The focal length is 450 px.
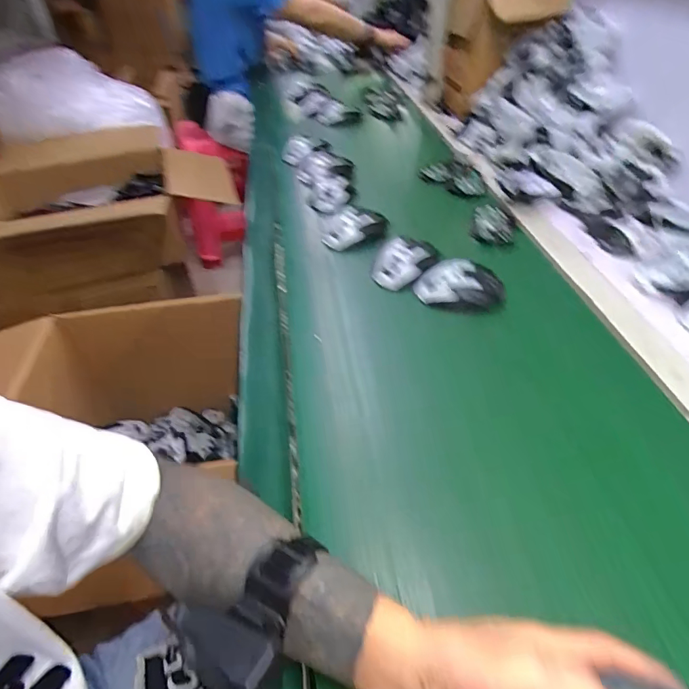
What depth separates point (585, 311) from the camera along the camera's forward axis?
1.836 ft

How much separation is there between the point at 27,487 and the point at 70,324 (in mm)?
649

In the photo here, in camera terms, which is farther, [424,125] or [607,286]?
[424,125]

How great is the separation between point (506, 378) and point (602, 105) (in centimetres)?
65.2

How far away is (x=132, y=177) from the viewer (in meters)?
1.393

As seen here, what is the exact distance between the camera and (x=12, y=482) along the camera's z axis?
0.243 metres

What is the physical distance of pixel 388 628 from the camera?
0.254 meters

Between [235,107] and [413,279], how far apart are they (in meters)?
1.303

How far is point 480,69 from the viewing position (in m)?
1.237

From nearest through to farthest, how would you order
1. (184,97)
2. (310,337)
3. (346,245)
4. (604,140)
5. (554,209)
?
(310,337) → (346,245) → (554,209) → (604,140) → (184,97)

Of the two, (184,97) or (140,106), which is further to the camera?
(184,97)

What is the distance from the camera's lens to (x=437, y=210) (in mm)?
878

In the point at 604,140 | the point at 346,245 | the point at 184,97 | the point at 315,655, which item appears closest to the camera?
the point at 315,655

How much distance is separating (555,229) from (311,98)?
837mm

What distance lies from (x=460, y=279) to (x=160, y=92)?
8.330ft

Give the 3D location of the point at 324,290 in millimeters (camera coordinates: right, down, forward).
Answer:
(-29, -79, 651)

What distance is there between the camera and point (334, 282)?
65.9 cm

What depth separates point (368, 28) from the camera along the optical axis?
4.971 ft

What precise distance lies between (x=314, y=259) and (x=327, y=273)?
0.046m

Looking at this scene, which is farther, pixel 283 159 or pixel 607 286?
pixel 283 159

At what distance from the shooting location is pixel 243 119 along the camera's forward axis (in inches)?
62.92

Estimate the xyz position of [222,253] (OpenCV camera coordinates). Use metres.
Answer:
(-0.543, -0.403, 1.983)

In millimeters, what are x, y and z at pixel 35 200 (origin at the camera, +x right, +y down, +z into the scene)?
(-974, -454, 1409)
